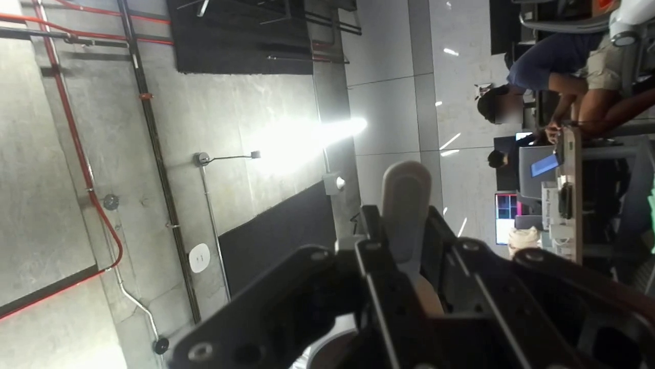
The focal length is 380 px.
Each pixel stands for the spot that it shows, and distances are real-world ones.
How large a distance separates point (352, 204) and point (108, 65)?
157.68 inches

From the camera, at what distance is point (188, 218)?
3816mm

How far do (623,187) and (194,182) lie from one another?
355.6 centimetres

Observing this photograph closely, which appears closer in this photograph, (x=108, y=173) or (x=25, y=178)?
(x=25, y=178)

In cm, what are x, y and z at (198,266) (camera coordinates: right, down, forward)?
(-135.8, 83.1, 389.4)

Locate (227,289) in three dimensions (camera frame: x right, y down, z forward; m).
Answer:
(-1.149, 1.170, 4.260)

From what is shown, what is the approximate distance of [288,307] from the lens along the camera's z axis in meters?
0.10

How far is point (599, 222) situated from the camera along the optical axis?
244.2cm

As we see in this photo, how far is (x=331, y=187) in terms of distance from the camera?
5.70 m

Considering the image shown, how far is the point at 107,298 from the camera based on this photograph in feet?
10.28

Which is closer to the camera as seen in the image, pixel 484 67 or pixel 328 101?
pixel 484 67

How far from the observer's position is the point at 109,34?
3.15 metres

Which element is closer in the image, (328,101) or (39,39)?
(39,39)

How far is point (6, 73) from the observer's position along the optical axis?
2510 mm

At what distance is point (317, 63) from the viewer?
5338mm

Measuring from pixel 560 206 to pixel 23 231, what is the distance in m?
3.52

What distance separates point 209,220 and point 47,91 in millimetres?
1824

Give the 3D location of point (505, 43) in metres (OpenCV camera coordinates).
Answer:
(2.025, -1.637, 4.310)

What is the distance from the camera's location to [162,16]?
3.53m

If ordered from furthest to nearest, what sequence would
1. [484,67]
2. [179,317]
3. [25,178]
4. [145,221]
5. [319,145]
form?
[319,145] → [484,67] → [179,317] → [145,221] → [25,178]

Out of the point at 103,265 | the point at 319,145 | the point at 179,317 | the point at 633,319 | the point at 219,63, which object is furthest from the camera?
the point at 319,145

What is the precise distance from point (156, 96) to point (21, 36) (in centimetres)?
104.9

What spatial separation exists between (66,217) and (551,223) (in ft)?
11.23
